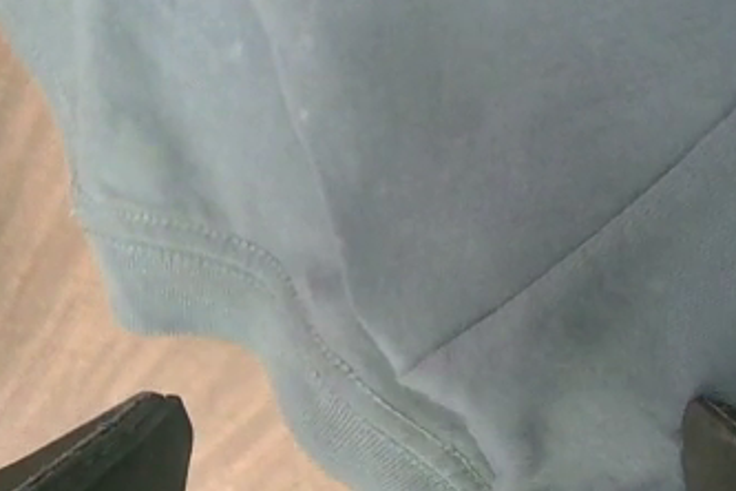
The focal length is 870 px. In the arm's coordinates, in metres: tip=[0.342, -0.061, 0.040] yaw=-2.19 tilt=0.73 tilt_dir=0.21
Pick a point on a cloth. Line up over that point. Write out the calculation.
Cloth: at (549, 107)
Spot straight below the gripper: (478, 383)
Gap right in the picture: about 0.009 m
Gap up in the picture: about 0.051 m
Picture right, in the arm's axes = (cos(yaw), sin(yaw)) = (cos(-2.19), sin(-2.19)) = (-0.580, -0.814)
Picture up, in the arm's axes = (-sin(yaw), cos(yaw)) = (0.814, -0.580)
Move = gap right * picture right + gap up * picture up = 0.009 * (-0.580, -0.814) + 0.051 * (0.814, -0.580) = (0.036, -0.037) m
New position = tip + move = (0.342, -0.061) + (0.036, -0.037) = (0.378, -0.098) m
Length of the move = sqrt(0.036^2 + (-0.037)^2) = 0.052 m
Already lined up (within 0.02 m)? 0.052 >= 0.02, so no
